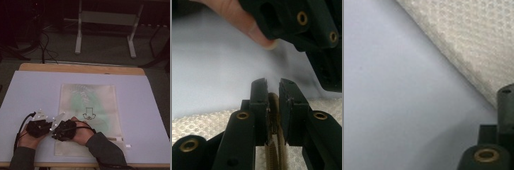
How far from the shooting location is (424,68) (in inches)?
5.62

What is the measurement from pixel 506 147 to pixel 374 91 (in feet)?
0.261

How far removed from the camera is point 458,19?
5.77 inches

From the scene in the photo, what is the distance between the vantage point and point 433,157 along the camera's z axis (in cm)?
12.0

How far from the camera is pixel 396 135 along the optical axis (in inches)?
4.97

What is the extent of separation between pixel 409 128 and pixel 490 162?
0.067 meters

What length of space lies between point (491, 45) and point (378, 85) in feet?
0.180

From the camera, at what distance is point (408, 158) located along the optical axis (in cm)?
12.1

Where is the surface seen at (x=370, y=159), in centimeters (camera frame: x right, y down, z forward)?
(-2.2, 2.9, 12.2)

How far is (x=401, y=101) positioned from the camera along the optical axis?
0.135 metres

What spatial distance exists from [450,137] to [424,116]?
0.015 metres

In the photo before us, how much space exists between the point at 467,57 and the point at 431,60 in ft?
0.059

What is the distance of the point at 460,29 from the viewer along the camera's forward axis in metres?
0.144

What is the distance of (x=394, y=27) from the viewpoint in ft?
0.514

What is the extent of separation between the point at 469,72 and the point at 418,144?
1.55 inches

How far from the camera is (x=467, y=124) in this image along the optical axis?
0.127 m

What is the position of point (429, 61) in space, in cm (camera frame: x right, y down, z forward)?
(0.1, -1.1, 14.5)

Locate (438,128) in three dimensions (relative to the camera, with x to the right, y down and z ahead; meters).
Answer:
(0.004, 0.018, 0.127)
